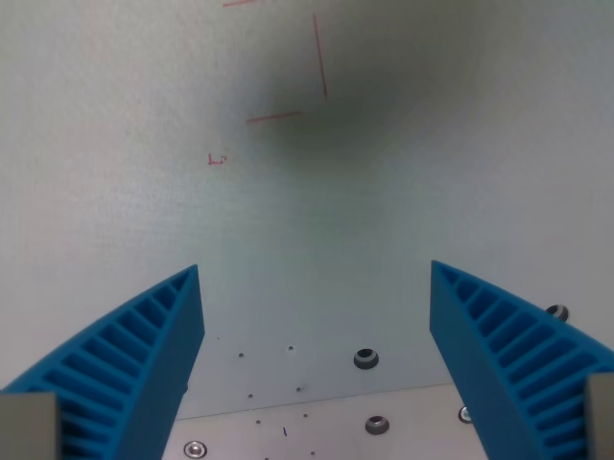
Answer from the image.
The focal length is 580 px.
Question: For this image, is the camera closer to pixel (251, 417) or not, when compared with pixel (82, 118)?
Answer: no

Question: Depth-wise, which is further back, pixel (116, 118) or pixel (342, 416)?
Answer: pixel (342, 416)

Question: So how far away from us is the bench at (317, 211) in this picture? It may not be in the frame, in which case answer "null".
Answer: around 42.5 cm

Question: How far from the camera would you say the pale metal plate at (317, 425) is? It may not be in the frame, in which case answer "null".
Answer: around 51.4 cm

